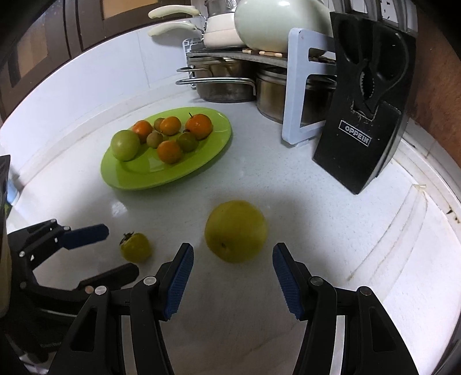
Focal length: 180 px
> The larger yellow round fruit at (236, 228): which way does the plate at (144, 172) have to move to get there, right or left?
Right
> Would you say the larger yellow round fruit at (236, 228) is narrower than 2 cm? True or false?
False
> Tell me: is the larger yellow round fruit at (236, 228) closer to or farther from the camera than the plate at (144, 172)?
Closer
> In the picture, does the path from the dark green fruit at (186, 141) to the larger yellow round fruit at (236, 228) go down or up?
Down
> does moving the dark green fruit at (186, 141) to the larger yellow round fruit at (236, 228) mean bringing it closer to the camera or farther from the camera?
Closer
